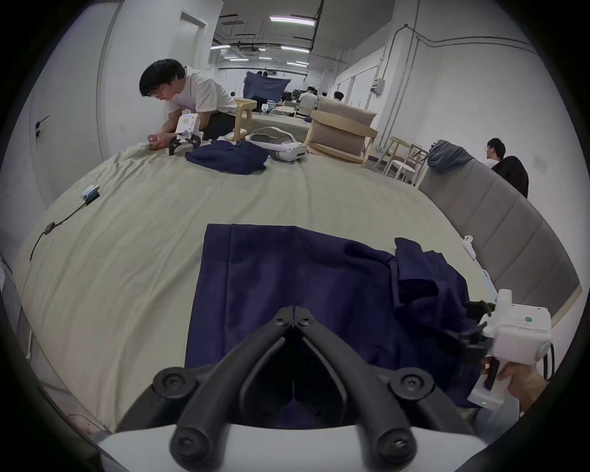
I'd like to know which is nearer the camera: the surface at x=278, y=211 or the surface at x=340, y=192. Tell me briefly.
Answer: The surface at x=278, y=211, it seems.
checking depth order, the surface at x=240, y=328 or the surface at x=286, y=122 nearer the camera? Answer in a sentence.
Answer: That would be the surface at x=240, y=328.
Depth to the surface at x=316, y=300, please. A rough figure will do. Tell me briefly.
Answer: Around 10 in.
